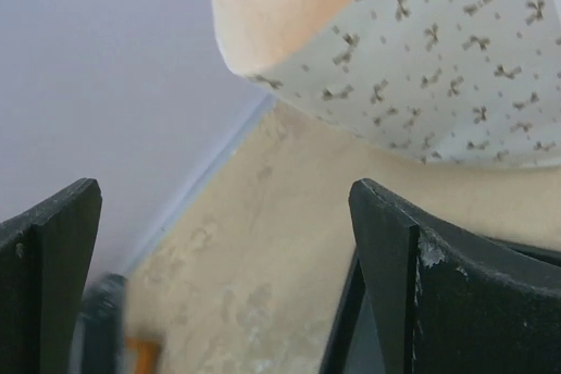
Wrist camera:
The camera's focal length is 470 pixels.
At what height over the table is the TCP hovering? 38.7 cm
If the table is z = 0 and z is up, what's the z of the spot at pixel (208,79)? 9.8 cm
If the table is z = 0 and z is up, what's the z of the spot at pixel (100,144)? 16.8 cm
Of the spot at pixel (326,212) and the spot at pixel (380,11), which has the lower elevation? The spot at pixel (326,212)
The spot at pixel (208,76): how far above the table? 10.2 cm
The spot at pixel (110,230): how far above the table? 6.3 cm
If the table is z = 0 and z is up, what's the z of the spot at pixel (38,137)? 23.9 cm
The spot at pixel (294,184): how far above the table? 0.0 cm
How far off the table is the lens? 50.0 cm
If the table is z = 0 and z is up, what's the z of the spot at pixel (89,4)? 28.9 cm
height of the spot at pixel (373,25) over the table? 32.9 cm
